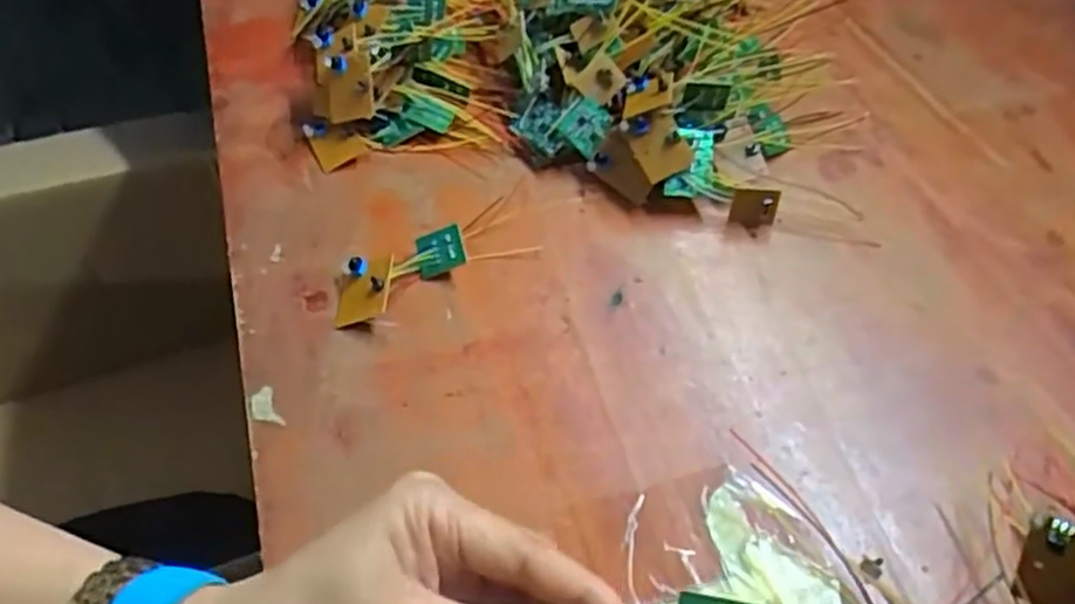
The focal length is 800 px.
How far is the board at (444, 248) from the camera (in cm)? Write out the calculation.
Endpoints: (416, 265), (464, 246)
True size ~ 2.9 cm
Apparent size = sqrt((464 - 416)**2 + (265 - 246)**2) = 52 px
Distance from the camera = focal length * true size / apparent size = 800 * 2.9 / 52 = 44.6 cm
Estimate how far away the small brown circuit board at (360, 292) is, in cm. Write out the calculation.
Endpoints: (392, 256), (335, 327)
True size ~ 5.0 cm
Apparent size = sqrt((392 - 335)**2 + (327 - 256)**2) = 91 px
Distance from the camera = focal length * true size / apparent size = 800 * 5.0 / 91 = 44.0 cm
